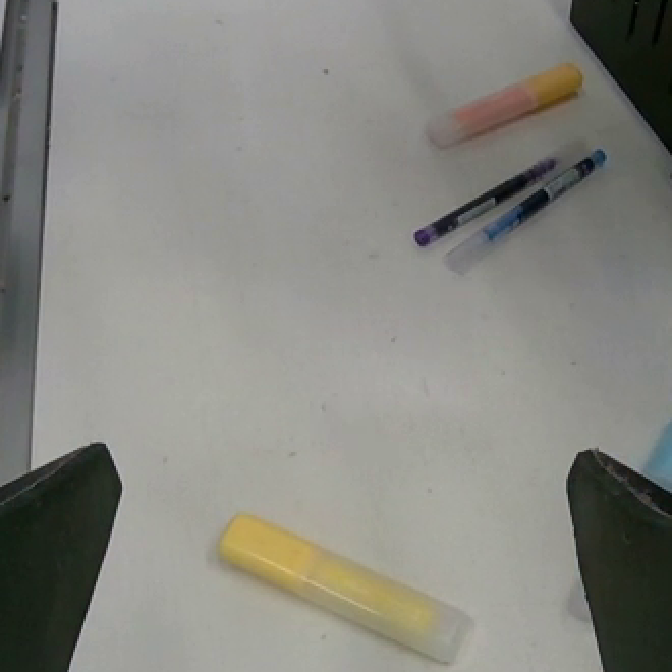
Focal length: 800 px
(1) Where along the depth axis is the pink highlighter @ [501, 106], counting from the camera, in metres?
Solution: Roughly 0.546 m.
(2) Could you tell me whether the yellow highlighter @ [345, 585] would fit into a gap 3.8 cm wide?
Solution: Yes.
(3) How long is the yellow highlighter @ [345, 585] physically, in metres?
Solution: Roughly 0.118 m.
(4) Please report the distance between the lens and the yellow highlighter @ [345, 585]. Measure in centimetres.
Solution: Roughly 35.1 cm.
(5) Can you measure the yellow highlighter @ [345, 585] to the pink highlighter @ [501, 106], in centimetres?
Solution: Roughly 35.4 cm.
